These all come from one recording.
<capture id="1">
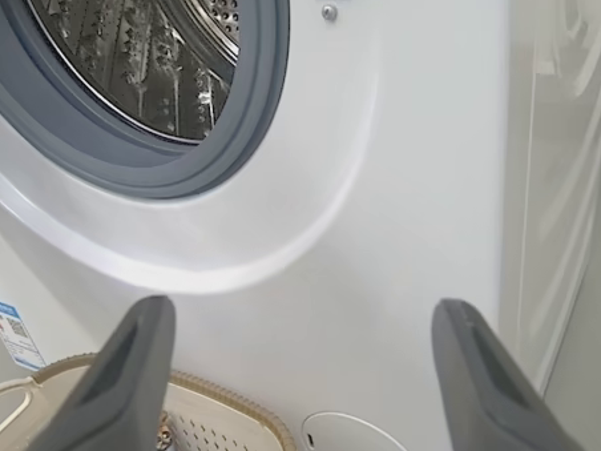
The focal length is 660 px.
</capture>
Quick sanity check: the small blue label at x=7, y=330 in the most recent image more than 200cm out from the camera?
no
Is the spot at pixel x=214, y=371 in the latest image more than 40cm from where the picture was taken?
yes
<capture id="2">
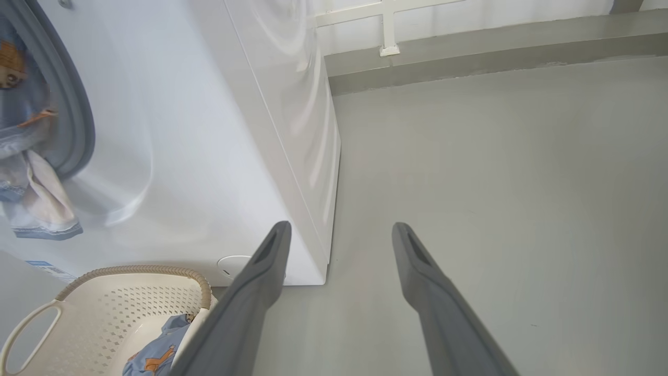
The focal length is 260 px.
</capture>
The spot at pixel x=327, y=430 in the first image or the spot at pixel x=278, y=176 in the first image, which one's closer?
the spot at pixel x=278, y=176 in the first image
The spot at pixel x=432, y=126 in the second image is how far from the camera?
69.0cm
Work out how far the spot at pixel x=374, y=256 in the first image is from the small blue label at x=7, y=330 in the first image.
51.4cm
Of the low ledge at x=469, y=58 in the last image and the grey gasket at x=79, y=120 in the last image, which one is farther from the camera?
the low ledge
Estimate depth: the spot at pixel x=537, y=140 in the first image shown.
37.1cm
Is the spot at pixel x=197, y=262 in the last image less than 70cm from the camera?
yes
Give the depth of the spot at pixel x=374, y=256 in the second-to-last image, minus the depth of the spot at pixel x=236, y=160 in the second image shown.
16.8cm
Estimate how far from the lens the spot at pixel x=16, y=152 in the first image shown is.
55.4cm
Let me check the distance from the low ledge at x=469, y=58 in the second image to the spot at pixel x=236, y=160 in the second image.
87.9cm
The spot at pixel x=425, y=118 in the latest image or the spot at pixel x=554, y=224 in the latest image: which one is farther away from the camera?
the spot at pixel x=425, y=118 in the latest image
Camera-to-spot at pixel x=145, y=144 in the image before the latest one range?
51.9cm
